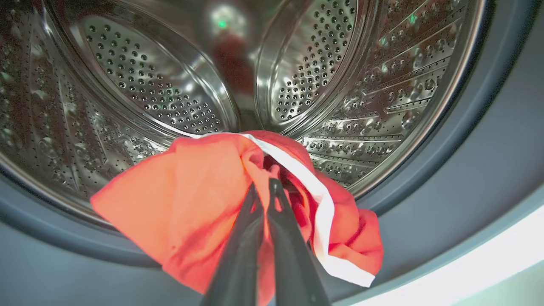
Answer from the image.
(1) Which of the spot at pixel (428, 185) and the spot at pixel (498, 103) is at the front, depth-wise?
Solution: spot at pixel (498, 103)
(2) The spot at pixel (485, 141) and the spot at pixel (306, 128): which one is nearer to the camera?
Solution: spot at pixel (485, 141)
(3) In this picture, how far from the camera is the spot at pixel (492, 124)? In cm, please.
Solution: 11.7
